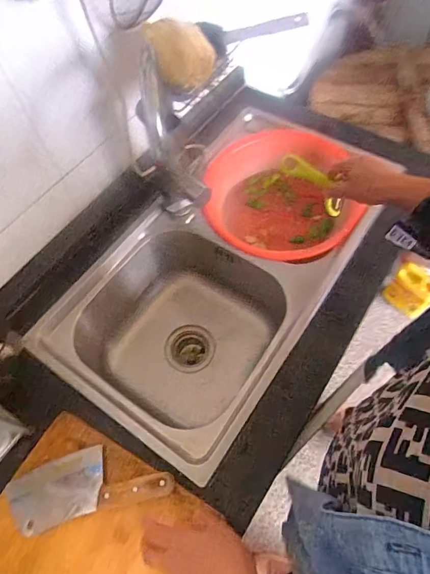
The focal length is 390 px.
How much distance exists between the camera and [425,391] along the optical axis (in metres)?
0.22

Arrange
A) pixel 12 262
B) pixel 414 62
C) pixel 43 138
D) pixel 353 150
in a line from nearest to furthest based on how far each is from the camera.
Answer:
pixel 43 138 < pixel 12 262 < pixel 353 150 < pixel 414 62

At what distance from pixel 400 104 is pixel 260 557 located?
1444mm

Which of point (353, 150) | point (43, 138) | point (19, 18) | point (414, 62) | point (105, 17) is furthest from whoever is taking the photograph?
point (414, 62)

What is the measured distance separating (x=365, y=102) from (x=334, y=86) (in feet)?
0.39

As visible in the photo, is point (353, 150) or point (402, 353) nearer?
point (402, 353)

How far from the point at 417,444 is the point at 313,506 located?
0.19m

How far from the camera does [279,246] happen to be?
0.87m

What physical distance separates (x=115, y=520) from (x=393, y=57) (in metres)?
1.59

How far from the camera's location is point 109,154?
73.7cm

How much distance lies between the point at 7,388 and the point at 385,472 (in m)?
0.58

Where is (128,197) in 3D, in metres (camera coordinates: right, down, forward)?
(-0.175, -0.181, 0.785)

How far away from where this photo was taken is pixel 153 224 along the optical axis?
806 millimetres

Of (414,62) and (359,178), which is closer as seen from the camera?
(359,178)

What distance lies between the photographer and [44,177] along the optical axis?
26.97 inches

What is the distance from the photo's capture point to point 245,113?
3.050 feet

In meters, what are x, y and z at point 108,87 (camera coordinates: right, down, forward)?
(-0.176, -0.329, 0.642)

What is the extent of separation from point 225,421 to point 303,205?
20.81 inches

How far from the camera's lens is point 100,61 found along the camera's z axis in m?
0.60

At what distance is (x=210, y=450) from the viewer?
58.6 cm

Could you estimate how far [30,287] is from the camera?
73.9cm

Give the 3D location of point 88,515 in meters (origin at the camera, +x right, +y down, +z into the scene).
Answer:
(-0.173, 0.312, 0.531)
